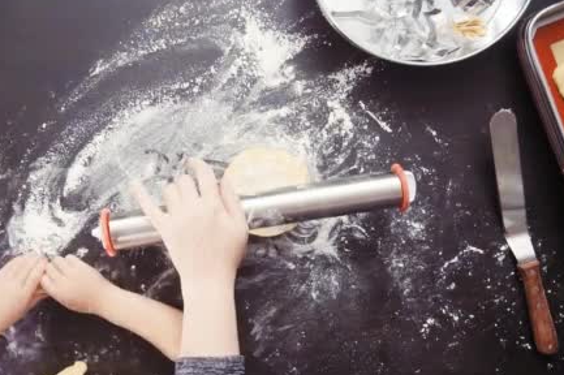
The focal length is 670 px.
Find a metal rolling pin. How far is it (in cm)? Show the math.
Position in the image: (280, 206)
Opposite edges: (93, 235), (416, 185)
Span in the image = sqrt((416 - 93)**2 + (235 - 185)**2) = 327 px
True span ~ 40.3 cm
Distance = focal length * true span / span in the image = 670 * 40.3 / 327 = 82.6 cm
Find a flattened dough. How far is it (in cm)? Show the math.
Position in the image: (266, 177)
Opposite edges: (249, 149), (295, 227)
Span in the image = sqrt((295 - 249)**2 + (227 - 149)**2) = 91 px
True span ~ 12.2 cm
Distance = focal length * true span / span in the image = 670 * 12.2 / 91 = 89.8 cm
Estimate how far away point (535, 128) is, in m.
0.92
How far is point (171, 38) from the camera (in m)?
0.92
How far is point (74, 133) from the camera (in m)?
0.92
